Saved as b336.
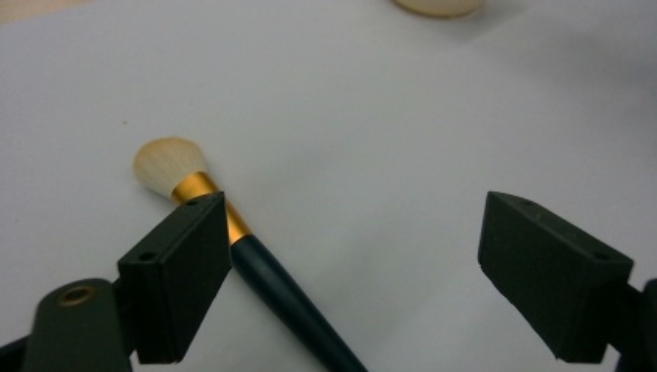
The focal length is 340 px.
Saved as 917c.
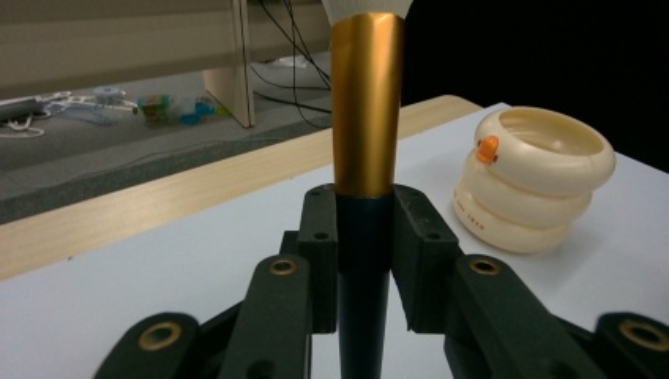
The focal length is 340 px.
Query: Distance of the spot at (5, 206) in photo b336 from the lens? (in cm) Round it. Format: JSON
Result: {"result_cm": 18}
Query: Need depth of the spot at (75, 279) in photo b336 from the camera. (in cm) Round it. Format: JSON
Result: {"result_cm": 16}
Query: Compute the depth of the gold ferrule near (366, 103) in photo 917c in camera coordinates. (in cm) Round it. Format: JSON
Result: {"result_cm": 8}
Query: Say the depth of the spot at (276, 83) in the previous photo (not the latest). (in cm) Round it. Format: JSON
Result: {"result_cm": 25}
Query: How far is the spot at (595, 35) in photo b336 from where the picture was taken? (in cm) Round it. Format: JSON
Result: {"result_cm": 31}
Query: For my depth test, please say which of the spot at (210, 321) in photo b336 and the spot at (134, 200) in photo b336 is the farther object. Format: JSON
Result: {"result": "spot at (134, 200) in photo b336"}
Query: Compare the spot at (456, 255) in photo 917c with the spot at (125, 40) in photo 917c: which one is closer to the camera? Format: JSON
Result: {"result": "spot at (456, 255) in photo 917c"}
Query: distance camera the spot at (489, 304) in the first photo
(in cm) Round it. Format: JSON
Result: {"result_cm": 16}
